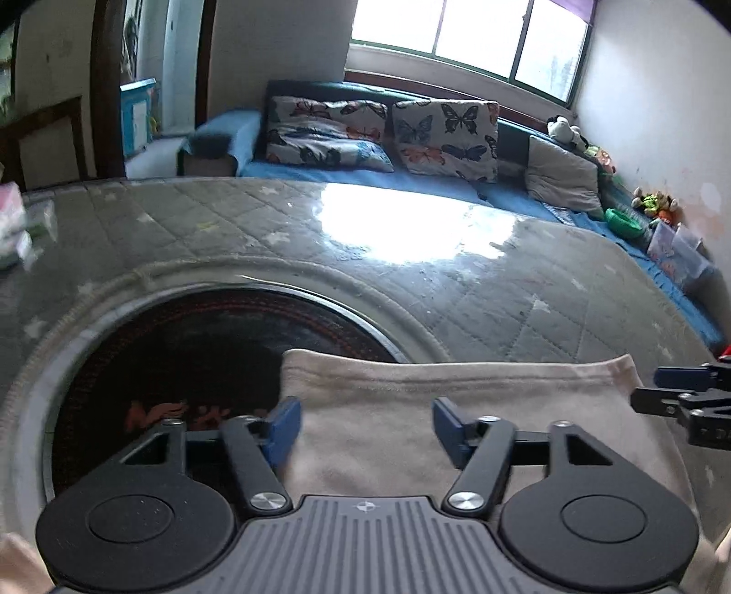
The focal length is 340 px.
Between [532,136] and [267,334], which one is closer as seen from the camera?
[267,334]

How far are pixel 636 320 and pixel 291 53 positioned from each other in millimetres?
1965

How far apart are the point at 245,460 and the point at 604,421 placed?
9.35 inches

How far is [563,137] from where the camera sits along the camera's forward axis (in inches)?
70.38

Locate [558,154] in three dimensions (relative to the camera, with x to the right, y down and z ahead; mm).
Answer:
(1215, -1058, 1719)

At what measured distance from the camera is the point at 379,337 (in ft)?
0.75

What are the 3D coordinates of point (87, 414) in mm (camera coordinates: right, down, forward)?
(-164, 55, 142)

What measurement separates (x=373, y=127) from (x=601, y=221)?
1485 mm

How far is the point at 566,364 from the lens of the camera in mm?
230

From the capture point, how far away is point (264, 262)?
271 millimetres

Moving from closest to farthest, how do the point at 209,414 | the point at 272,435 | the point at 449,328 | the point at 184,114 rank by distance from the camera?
1. the point at 272,435
2. the point at 209,414
3. the point at 449,328
4. the point at 184,114

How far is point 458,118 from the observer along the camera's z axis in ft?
5.11

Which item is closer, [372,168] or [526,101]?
[372,168]

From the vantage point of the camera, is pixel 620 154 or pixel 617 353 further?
pixel 620 154

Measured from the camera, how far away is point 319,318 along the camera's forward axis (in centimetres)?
23.4

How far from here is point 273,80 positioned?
1482mm

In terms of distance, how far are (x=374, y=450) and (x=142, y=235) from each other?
29.2 cm

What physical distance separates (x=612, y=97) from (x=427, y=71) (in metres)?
1.56

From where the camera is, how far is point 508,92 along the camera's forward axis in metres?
2.12

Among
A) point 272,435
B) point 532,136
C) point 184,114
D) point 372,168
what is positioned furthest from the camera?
point 184,114

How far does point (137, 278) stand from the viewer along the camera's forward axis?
9.00 inches

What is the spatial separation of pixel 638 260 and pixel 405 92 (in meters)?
1.66

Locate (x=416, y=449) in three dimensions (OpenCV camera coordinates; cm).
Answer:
(2.6, 6.8, 16.7)
